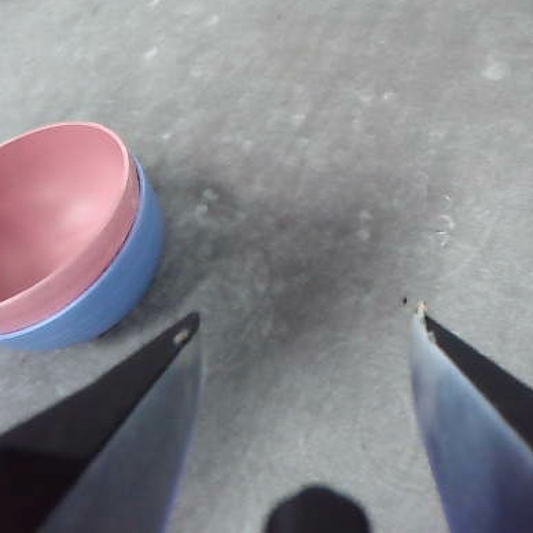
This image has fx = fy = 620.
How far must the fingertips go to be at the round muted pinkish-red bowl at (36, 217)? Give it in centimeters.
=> About 36 centimeters.
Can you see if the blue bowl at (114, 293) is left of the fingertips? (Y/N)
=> Y
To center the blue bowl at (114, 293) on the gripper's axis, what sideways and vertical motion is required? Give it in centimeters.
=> It's 11 centimeters left and 10 centimeters down.
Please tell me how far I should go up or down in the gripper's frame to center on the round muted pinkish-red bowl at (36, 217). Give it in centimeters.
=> Move 9 centimeters down.
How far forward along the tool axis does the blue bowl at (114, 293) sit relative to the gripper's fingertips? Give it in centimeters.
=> 20 centimeters or so.
